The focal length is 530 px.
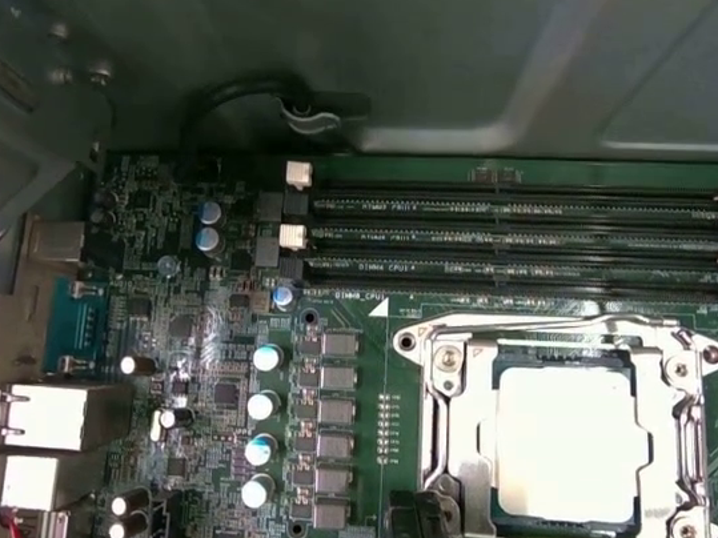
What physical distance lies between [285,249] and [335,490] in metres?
0.075

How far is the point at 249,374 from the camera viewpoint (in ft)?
0.564

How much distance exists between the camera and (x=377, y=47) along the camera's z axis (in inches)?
5.11

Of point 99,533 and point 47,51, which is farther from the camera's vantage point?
point 99,533

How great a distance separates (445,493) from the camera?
15.8 centimetres

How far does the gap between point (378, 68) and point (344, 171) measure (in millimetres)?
48

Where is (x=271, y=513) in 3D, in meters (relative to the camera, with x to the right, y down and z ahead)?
(-0.028, 0.077, 0.165)

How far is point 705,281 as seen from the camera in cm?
16.8

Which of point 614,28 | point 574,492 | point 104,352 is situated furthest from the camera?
point 104,352

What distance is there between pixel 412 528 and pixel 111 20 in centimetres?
13.9

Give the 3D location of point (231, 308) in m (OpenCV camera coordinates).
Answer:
(-0.043, 0.013, 0.176)

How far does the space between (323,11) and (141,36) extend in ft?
0.145

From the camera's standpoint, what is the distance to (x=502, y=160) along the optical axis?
0.179 metres

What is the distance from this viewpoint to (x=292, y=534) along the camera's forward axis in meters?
0.163

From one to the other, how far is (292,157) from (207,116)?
0.110ft

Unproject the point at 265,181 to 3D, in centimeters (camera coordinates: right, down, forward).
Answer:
(-3.2, -3.0, 18.3)

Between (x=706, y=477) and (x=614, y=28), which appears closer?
(x=614, y=28)

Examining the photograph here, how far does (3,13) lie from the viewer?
106 mm

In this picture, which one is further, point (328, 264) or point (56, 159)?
point (328, 264)

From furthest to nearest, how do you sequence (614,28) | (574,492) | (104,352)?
(104,352)
(574,492)
(614,28)

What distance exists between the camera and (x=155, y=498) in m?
0.158

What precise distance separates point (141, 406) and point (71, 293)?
0.044 meters

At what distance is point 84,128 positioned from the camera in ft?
0.452
